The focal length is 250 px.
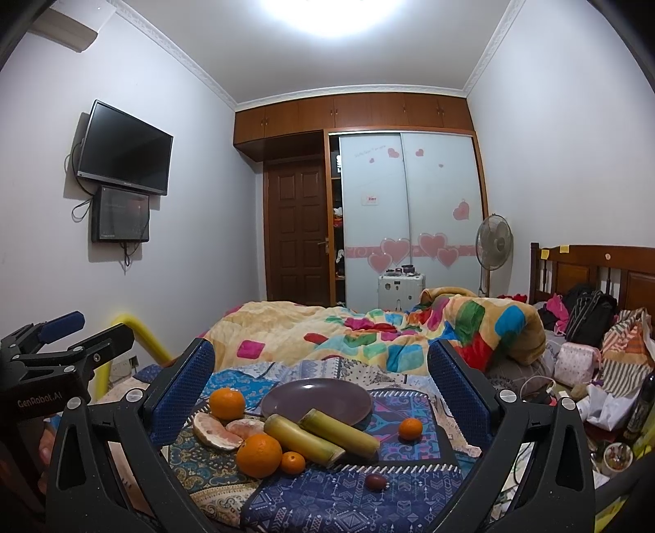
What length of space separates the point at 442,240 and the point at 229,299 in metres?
2.12

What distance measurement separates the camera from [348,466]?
25.9 centimetres

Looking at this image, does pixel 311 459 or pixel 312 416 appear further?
pixel 312 416

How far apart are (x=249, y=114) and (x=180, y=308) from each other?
2.15 meters

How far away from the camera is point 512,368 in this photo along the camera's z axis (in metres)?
0.58

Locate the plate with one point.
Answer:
(317, 400)

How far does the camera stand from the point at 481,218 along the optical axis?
6.622 feet

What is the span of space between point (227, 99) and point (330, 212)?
66.90 inches

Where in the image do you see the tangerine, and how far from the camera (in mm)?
(293,462), 246 mm

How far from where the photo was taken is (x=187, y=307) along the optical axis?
1.75 meters

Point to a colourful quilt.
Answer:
(369, 336)

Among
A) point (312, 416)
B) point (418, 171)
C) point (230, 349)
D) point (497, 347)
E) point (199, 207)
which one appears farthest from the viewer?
point (418, 171)

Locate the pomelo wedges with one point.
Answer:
(229,433)

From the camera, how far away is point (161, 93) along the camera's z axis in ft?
4.00

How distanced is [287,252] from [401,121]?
1.98 meters

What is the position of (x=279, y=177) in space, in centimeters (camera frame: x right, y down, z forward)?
(-50.6, -118.5, 301.3)

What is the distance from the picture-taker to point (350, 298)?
2.33m

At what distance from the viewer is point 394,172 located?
217.6 centimetres

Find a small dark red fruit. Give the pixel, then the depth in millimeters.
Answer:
[376, 482], 211 millimeters

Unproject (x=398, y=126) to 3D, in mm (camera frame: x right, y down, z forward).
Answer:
(762, -1411, 2086)

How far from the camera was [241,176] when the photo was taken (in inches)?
104.59

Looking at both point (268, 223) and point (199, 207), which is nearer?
point (199, 207)
